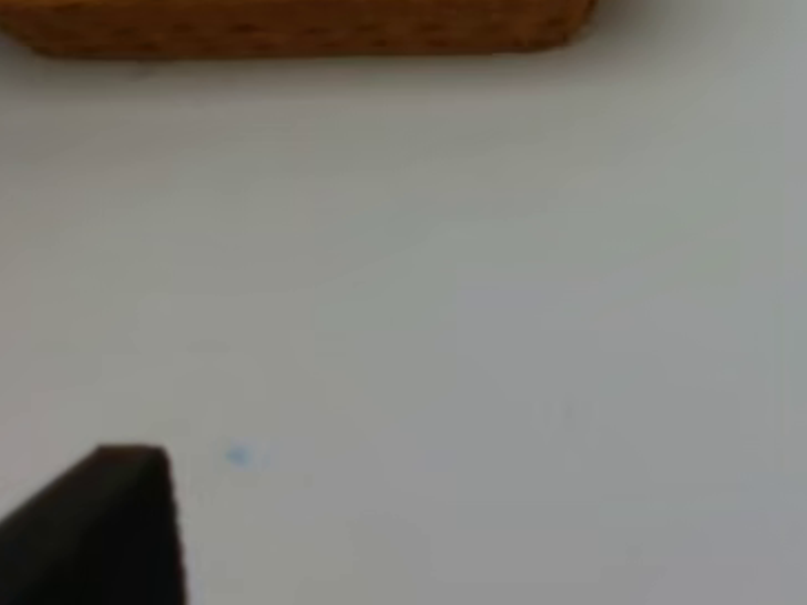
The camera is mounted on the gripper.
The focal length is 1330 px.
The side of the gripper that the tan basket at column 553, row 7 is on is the left.
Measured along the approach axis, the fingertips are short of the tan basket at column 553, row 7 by 40.1 cm.
